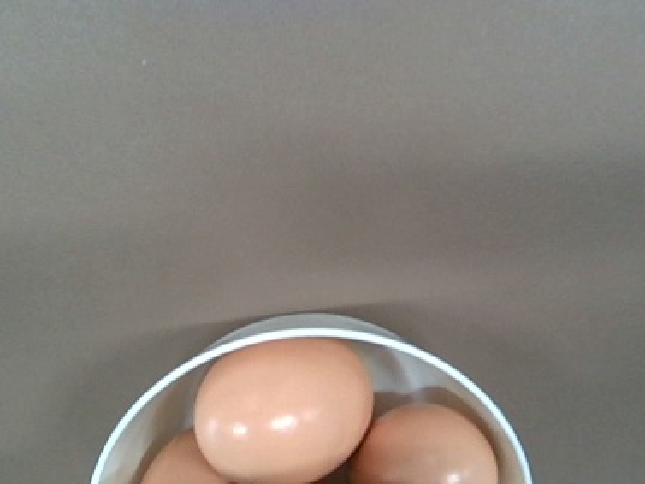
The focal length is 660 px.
> quick q: the spot at pixel [82, 60] under 8.4 cm from the cam? True or false?
False
> Tell me the distance between the camera and the spot at pixel [390, 202]. Report lengths in centimeters. Reply in plain English.
Estimated at 19.4 cm.
> What's the depth of the spot at pixel [532, 209] in this frame? Report lengths in centimeters. Reply in plain English.
Roughly 19.6 cm.
> What's the depth to the spot at pixel [618, 214]? Report lengths in centimeters. Reply in plain English.
Depth: 19.7 cm.
> Is the spot at pixel [604, 250] less than 50 cm out from the lens? True or false?
True
